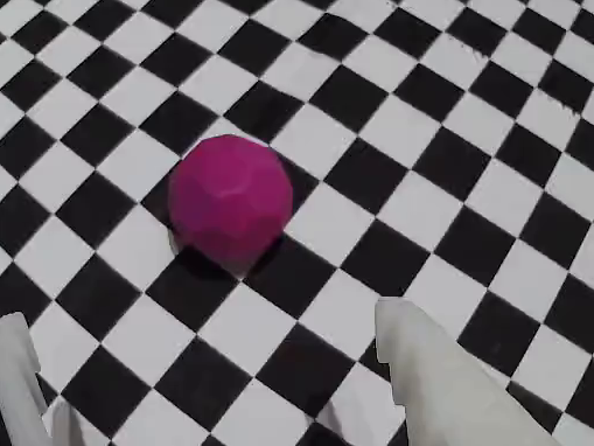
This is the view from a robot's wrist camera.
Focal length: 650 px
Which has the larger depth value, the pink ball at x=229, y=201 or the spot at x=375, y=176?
Out of the pink ball at x=229, y=201 and the spot at x=375, y=176, the one further from the camera is the spot at x=375, y=176.
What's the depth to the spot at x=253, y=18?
The z-distance from the camera to the spot at x=253, y=18 is 0.226 m.
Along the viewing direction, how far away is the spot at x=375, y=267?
Measured from the camera, the spot at x=375, y=267 is 0.185 m away.
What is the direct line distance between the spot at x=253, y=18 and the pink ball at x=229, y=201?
Going straight from the spot at x=253, y=18 to the pink ball at x=229, y=201 covers 0.096 m.
